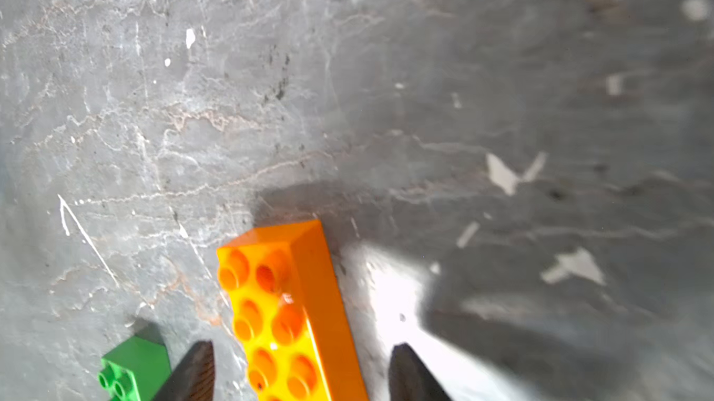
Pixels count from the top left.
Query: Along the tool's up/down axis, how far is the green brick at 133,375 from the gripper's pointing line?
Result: down: 7.5 cm
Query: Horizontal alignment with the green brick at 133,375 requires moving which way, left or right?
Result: left
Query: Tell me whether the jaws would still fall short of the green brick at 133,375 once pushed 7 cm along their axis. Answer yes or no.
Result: no
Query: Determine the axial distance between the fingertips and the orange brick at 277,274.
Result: around 1.3 cm
